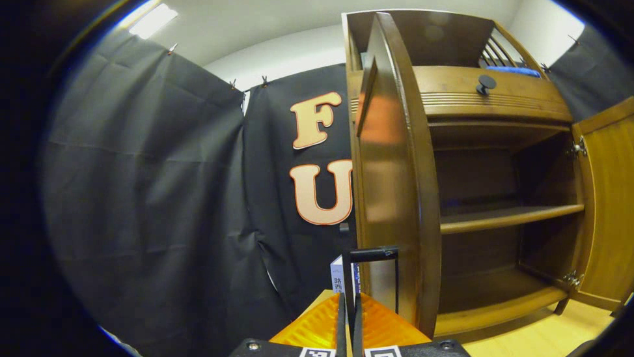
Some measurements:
Give me the depth of pixel (248, 232). Roughly is fine. Spell it out.
Ninety-six centimetres.
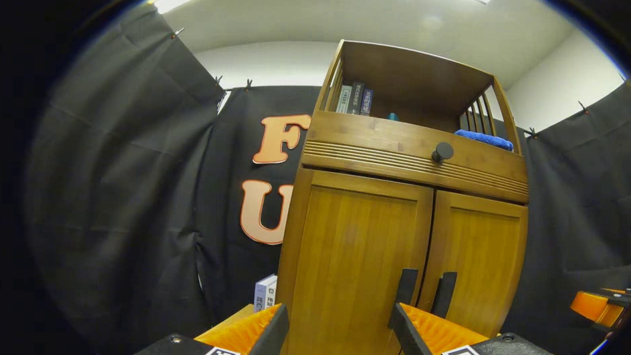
Give me the depth of pixel (406, 175). Roughly is fine. Spell it out.
Forty centimetres.
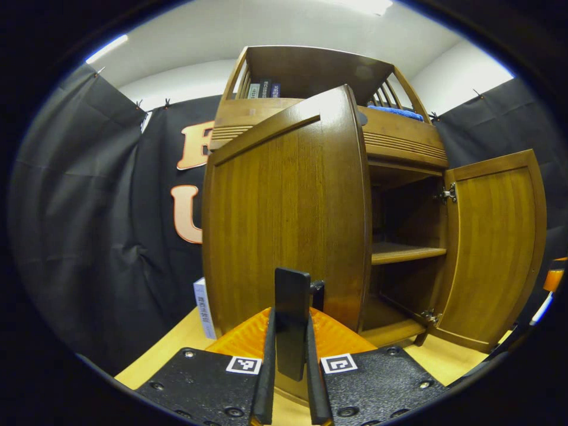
Give me the depth of pixel (154, 157). Roughly is fine. Spell it out.
Seventy-four centimetres.
